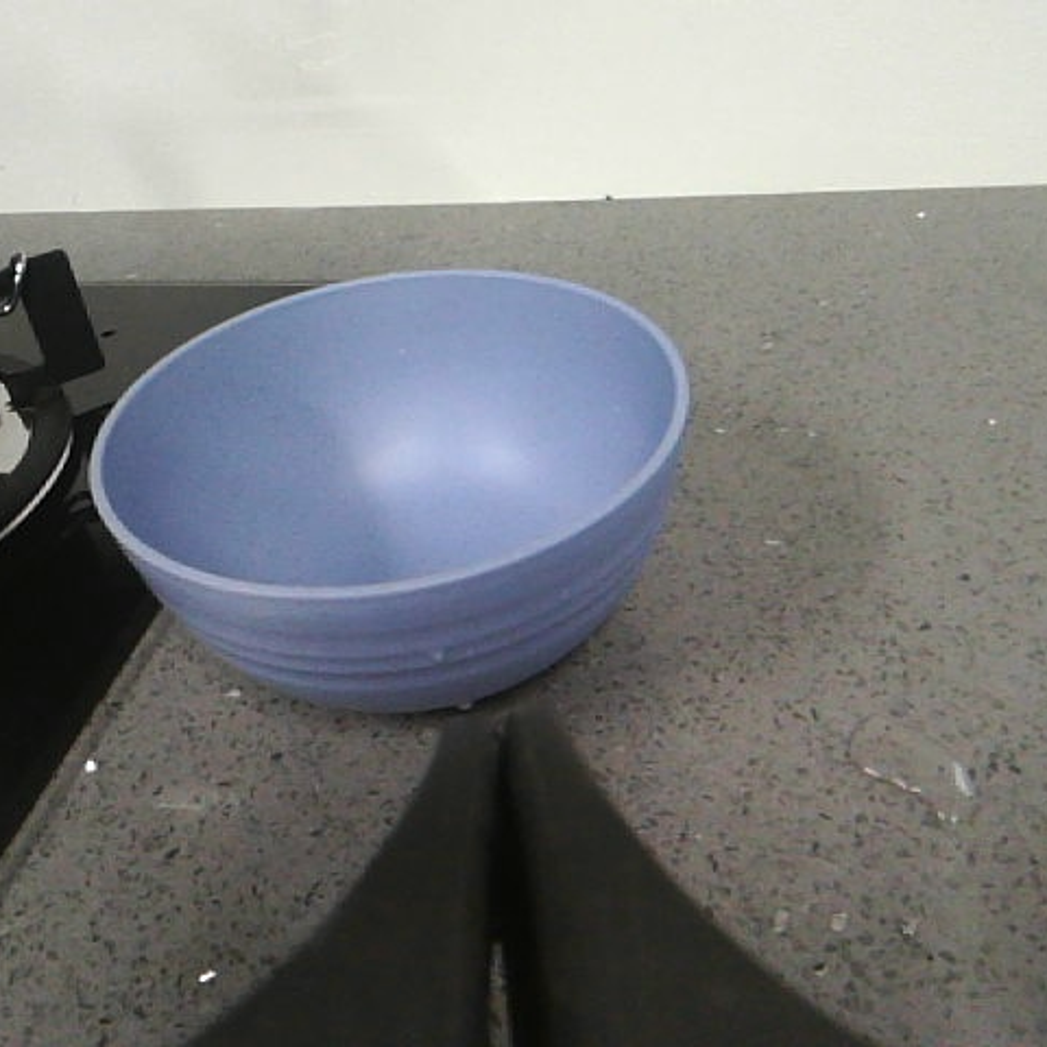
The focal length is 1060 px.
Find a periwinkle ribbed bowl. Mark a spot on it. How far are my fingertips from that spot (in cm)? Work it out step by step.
Where the fingertips would meet: at (516, 791), depth: about 11.7 cm
Periwinkle ribbed bowl: at (389, 483), depth: about 33.8 cm
Forward = object depth - fingertip depth = 33.8 - 11.7 = 22.1 cm
Right of the fingertips: about -3.9 cm
Down from the fingertips: about -3.8 cm
Straight-line distance = sqrt(forward^2 + right^2 + down^2) = sqrt(22.1^2 + (-3.9)^2 + (-3.8)^2) = 22.8 cm
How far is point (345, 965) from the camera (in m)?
0.069
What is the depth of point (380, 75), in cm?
53.3
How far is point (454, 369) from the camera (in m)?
0.333
